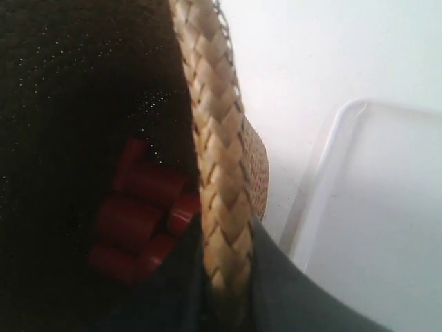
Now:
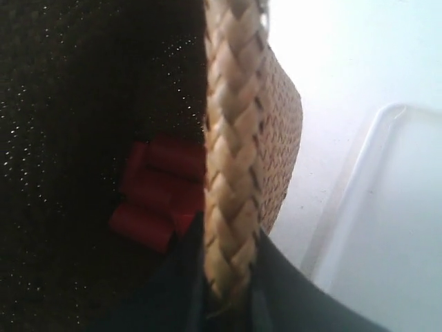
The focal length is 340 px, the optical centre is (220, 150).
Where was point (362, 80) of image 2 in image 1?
[322, 77]
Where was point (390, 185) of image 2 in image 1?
[354, 187]
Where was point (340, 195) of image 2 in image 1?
[304, 201]
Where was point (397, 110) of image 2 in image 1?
[358, 107]
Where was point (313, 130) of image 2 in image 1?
[274, 133]
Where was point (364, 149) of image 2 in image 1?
[327, 149]
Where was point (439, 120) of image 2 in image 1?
[402, 115]
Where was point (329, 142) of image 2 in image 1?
[291, 145]
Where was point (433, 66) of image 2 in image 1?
[393, 58]
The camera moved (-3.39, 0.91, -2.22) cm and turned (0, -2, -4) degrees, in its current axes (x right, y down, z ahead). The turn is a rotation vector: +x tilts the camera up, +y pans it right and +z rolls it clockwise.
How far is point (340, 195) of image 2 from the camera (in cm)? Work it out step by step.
In image 1: (304, 201)
Lens distortion: small
Corrected for the turn = (304, 201) rotated by (0, 2, 4) degrees = (313, 208)
Disparity in x = 313 − 340 = -27 px
Pixels from centre = 313 − 220 = 93 px
Depth = (focal length × move right − pixels from centre × move ahead) ÷ disparity = (340 × (-3.39) − 93 × (-2.22)) ÷ (-27) = (-1152.6 − (-206.46)) ÷ (-27) = -946.14 ÷ (-27) = 35.0 cm
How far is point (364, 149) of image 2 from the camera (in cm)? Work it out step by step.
In image 1: (327, 149)
Lens distortion: small
Corrected for the turn = (327, 149) rotated by (0, 2, 4) degrees = (340, 157)
Disparity in x = 340 − 364 = -24 px
Pixels from centre = 340 − 220 = 120 px
Depth = (focal length × move right − pixels from centre × move ahead) ÷ disparity = (340 × (-3.39) − 120 × (-2.22)) ÷ (-24) = (-1152.6 − (-266.4)) ÷ (-24) = -886.2 ÷ (-24) = 36.9 cm
